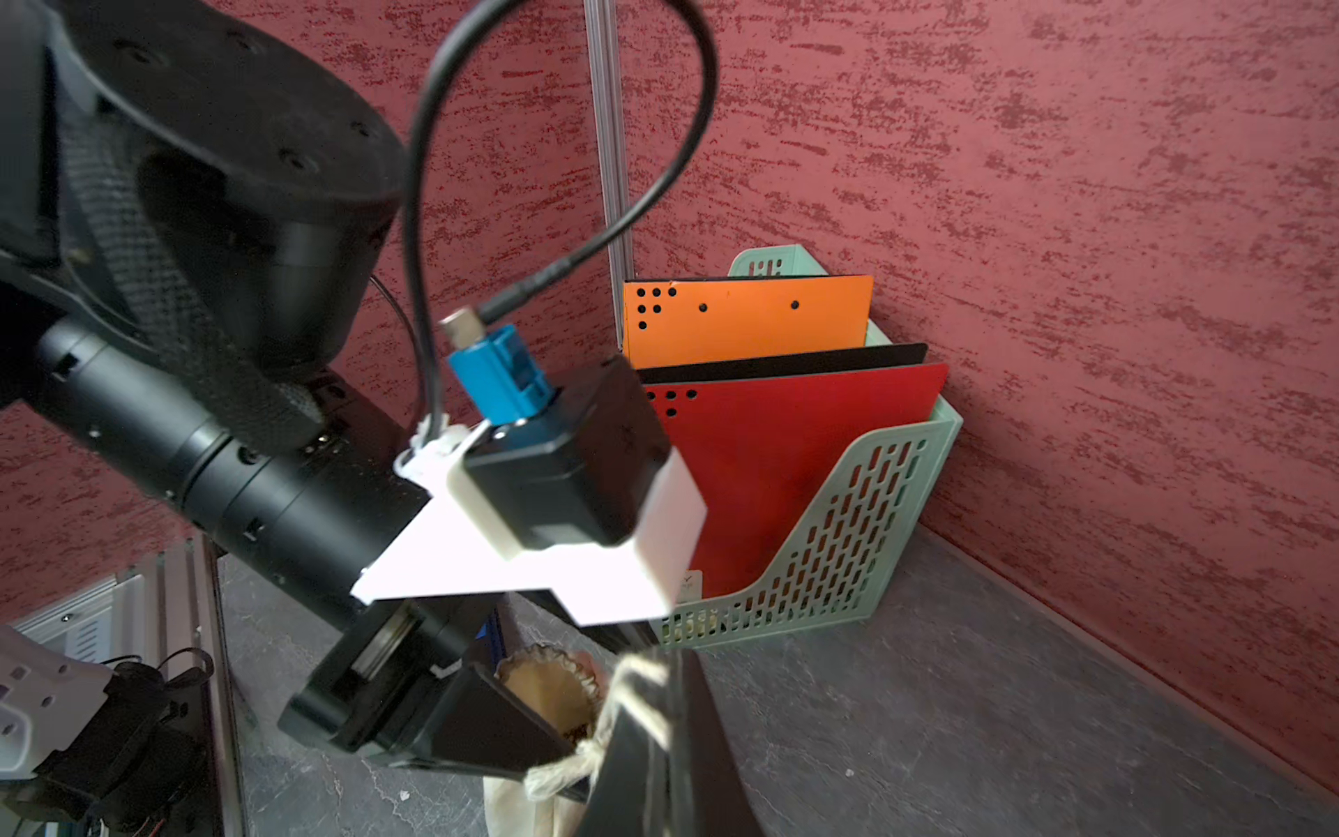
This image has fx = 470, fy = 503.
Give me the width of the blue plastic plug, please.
1.4 cm or so.
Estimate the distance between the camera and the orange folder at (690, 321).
45.2 cm or so.
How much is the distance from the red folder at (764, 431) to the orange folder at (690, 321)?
Best guess: 14.4 cm.
